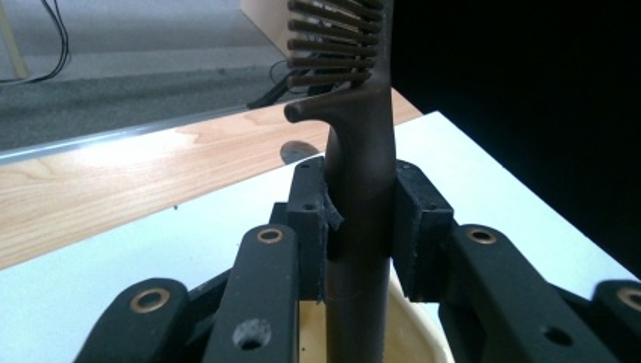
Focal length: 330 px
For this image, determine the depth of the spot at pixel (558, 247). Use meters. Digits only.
0.371

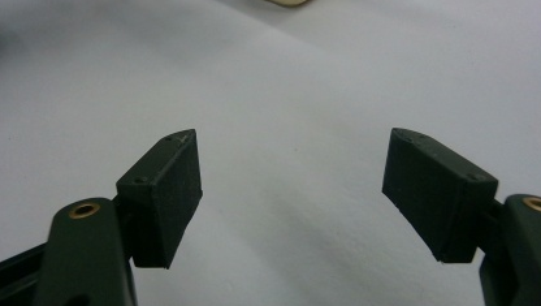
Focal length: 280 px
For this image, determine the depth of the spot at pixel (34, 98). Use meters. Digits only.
0.228

